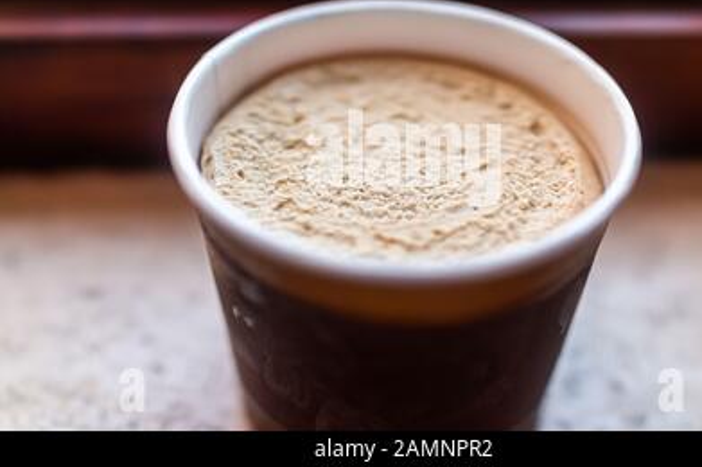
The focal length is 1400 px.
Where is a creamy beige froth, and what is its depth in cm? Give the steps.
Position in the image: (399, 160)
Opposite edges: (205, 146), (596, 175)
Size in the image = sqrt((596 - 205)**2 + (175 - 146)**2) = 392 px
Physical size ~ 7.3 cm
Distance from the camera = focal length * physical size / size in the image = 1400 * 7.3 / 392 = 26.1 cm
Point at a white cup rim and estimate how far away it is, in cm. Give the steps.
Position in the image: (390, 266)
Opposite edges: (171, 151), (638, 169)
Size in the image = sqrt((638 - 171)**2 + (169 - 151)**2) = 467 px
Physical size ~ 7.7 cm
Distance from the camera = focal length * physical size / size in the image = 1400 * 7.7 / 467 = 23.1 cm
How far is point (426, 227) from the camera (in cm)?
24.4
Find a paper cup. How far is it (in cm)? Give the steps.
Position in the image: (399, 308)
Opposite edges: (370, 426), (438, 2)
Size in the image = sqrt((438 - 370)**2 + (426 - 2)**2) = 429 px
Physical size ~ 7.4 cm
Distance from the camera = focal length * physical size / size in the image = 1400 * 7.4 / 429 = 24.1 cm
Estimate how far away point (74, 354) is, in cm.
29.2
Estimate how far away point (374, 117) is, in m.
0.27
